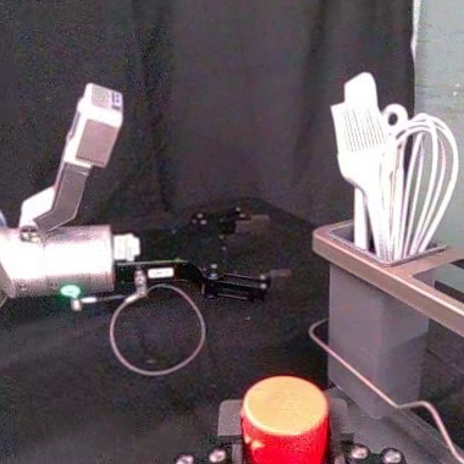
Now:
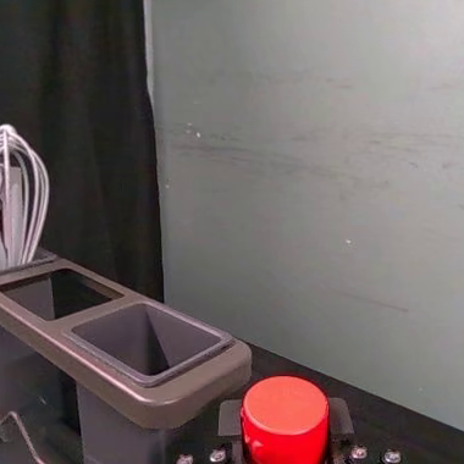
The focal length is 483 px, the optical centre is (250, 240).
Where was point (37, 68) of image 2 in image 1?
[305, 35]
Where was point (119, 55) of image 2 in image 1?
[385, 14]
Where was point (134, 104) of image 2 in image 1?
[396, 66]
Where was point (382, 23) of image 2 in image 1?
out of view
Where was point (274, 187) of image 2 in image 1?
out of view
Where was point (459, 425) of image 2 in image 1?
out of view
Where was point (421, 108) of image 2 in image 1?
out of view
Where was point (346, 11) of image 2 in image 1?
out of view
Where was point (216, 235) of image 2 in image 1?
out of view
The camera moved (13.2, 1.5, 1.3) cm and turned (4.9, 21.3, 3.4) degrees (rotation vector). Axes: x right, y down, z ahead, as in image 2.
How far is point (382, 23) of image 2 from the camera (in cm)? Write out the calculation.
Match in image 1: out of view, so can't triangulate
Estimated depth ≈ 65.6 cm
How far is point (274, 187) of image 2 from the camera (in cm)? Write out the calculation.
Match in image 1: out of view, so can't triangulate
Estimated depth ≈ 82.9 cm
